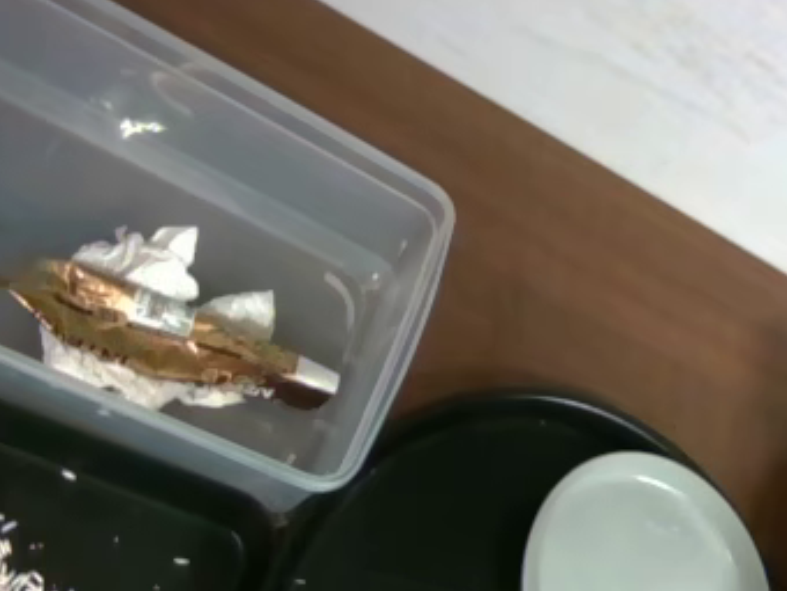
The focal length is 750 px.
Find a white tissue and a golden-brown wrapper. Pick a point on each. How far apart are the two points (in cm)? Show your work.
White tissue: at (149, 263), depth: about 38.1 cm
Golden-brown wrapper: at (112, 318), depth: about 36.5 cm
Gap across the image: about 3.2 cm
Depth gap = 38.1 - 36.5 = 1.6 cm
Distance = sqrt(gap across the image^2 + depth gap^2) = sqrt(3.2^2 + 1.6^2) = 3.6 cm
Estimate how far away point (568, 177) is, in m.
0.610
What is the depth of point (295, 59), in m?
0.538
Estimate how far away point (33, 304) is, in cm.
35.0
